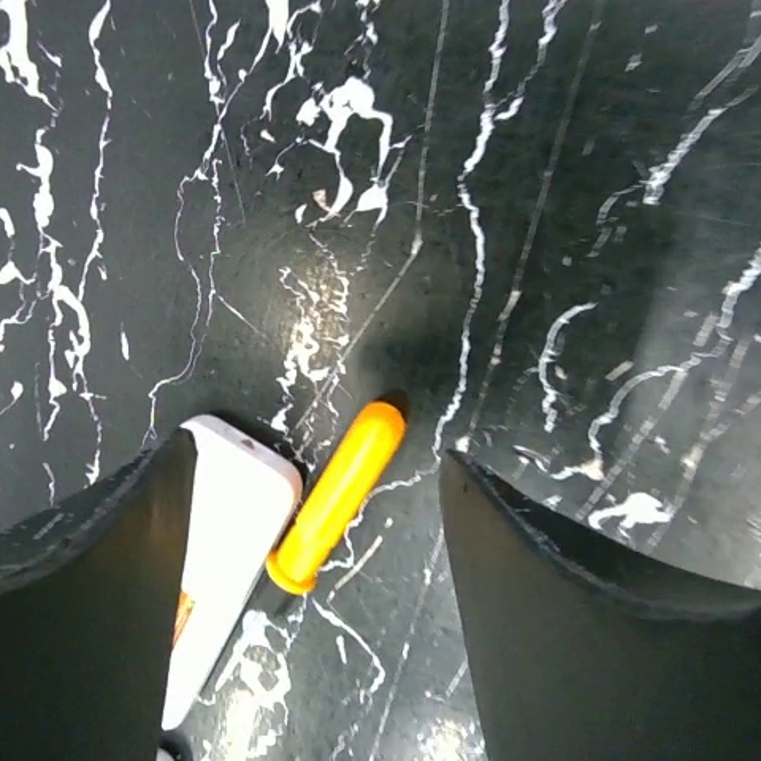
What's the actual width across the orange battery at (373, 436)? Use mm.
16 millimeters.
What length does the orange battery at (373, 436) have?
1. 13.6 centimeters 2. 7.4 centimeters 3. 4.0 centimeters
2
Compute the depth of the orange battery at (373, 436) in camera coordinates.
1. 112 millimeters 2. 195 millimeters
2
